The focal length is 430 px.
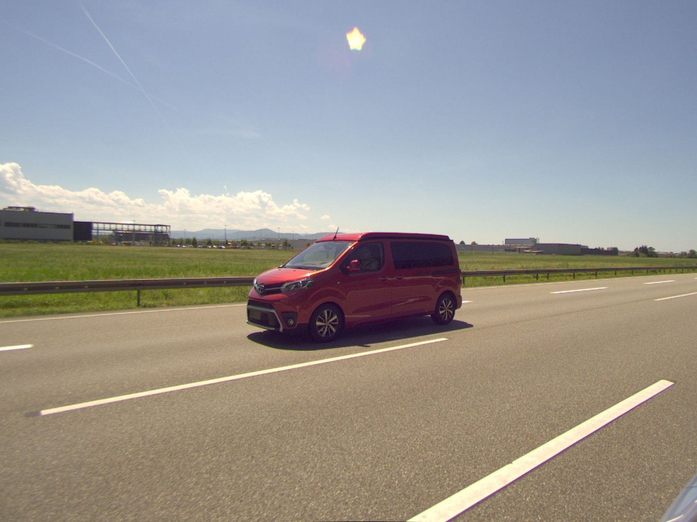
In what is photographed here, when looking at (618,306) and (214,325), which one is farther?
(618,306)

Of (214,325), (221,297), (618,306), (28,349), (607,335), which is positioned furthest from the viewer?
(221,297)

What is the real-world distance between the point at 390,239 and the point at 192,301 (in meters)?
7.97

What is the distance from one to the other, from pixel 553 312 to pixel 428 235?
4493mm

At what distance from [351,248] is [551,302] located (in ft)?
24.6

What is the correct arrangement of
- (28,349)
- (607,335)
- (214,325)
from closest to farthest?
(28,349), (607,335), (214,325)

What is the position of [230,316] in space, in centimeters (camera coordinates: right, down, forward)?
(-284, 130, 1056)

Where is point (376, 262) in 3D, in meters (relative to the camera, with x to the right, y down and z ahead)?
(0.53, 0.02, 8.13)

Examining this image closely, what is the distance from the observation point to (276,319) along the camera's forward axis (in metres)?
8.26

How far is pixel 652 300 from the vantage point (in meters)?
14.2

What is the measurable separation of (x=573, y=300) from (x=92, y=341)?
13.7m

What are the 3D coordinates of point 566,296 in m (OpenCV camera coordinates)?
(8.08, 1.27, 15.70)

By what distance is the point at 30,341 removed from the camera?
7.62 m

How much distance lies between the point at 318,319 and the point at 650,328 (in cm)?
693

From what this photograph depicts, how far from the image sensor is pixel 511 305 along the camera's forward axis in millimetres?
12942

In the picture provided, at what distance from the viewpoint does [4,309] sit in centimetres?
1225

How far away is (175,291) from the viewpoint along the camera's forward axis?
15.9 metres

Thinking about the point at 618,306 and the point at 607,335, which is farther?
the point at 618,306

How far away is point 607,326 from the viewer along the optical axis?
29.5ft

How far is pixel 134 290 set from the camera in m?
15.4

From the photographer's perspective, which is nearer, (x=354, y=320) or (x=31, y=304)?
(x=354, y=320)

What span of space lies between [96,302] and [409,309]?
32.9ft

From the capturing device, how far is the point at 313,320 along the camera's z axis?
7.58 metres
